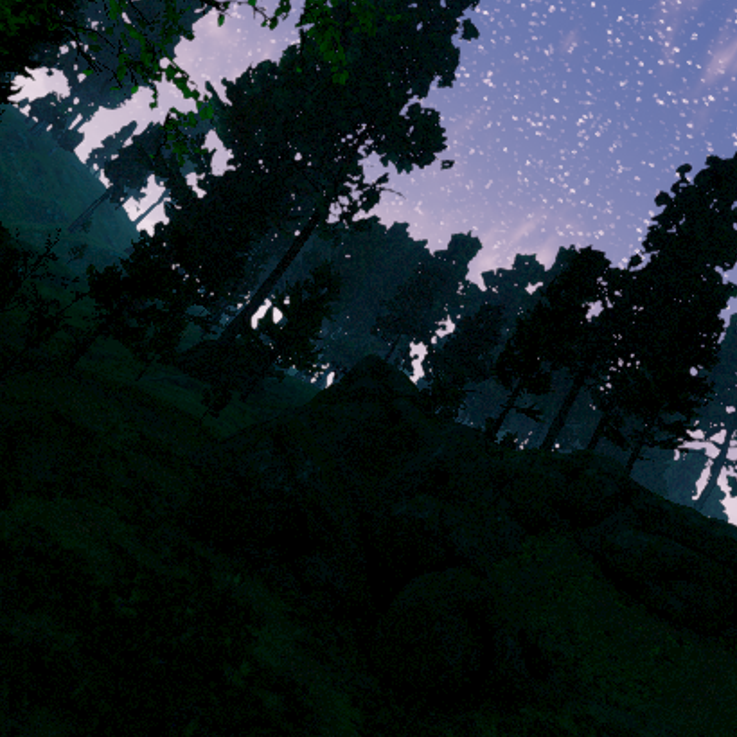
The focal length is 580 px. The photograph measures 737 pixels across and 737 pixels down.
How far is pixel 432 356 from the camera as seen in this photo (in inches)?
2816

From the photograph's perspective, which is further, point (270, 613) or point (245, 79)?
point (245, 79)

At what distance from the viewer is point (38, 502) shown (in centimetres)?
1505

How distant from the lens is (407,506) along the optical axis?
2207cm

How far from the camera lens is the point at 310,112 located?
214 feet

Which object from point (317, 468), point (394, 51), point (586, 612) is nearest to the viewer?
point (317, 468)

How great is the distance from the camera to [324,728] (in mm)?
12840

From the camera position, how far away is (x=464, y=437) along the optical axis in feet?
121

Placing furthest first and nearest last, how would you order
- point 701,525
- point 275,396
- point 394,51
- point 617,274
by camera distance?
point 394,51, point 275,396, point 617,274, point 701,525

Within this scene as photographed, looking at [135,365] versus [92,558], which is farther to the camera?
[135,365]

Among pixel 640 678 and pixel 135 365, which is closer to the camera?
pixel 640 678

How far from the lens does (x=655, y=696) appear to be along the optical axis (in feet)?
69.9

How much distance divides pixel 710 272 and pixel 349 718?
5544cm

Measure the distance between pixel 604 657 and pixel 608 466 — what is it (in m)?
9.82

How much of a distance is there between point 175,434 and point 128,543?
19886 mm

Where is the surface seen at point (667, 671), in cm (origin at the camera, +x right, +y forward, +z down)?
(1035, 2235, 1038)

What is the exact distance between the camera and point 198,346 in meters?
63.9

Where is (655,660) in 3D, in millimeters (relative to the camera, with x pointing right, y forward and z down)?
(10087, 22670, 10188)

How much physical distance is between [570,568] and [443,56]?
63.0m

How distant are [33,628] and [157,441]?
2161cm

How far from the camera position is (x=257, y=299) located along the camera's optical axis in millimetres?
66557

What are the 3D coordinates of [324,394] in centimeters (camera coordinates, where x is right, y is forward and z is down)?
(-307, 3904, 158)

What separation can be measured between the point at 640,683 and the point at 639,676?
40cm
